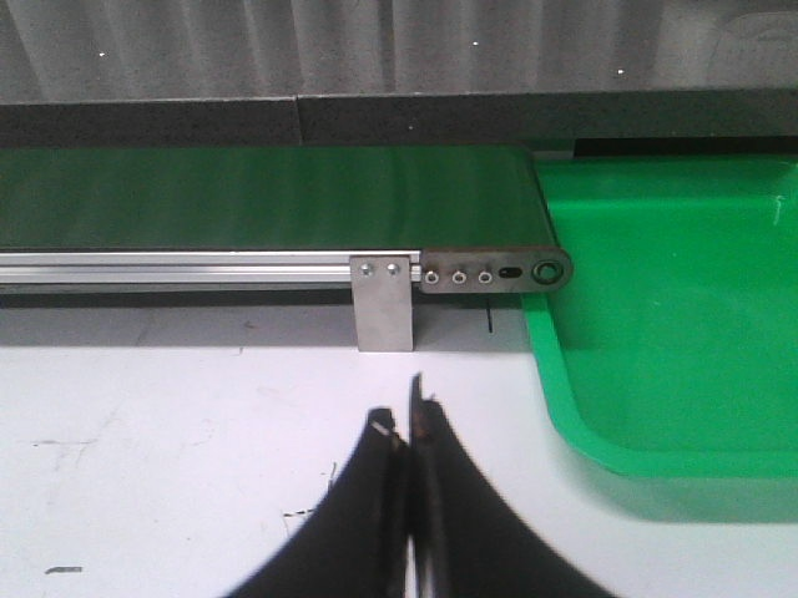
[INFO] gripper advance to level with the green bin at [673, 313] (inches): 10.2
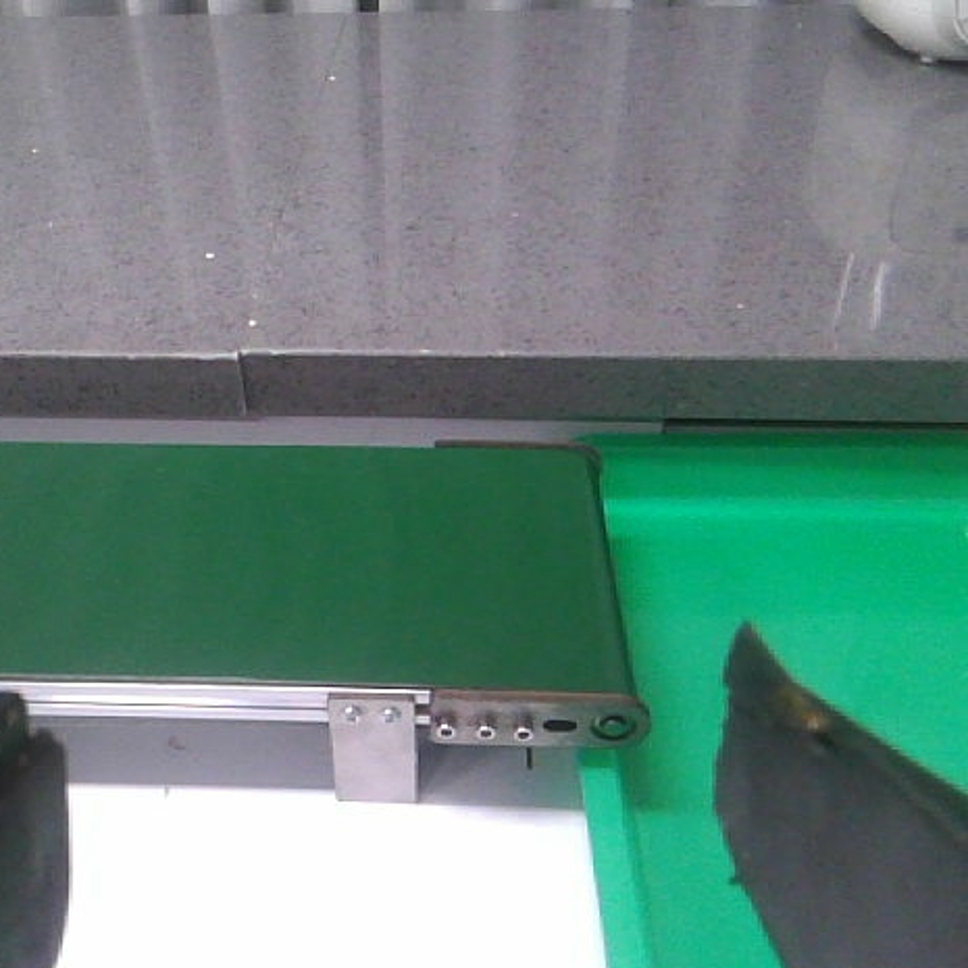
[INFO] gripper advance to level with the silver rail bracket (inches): 9.5
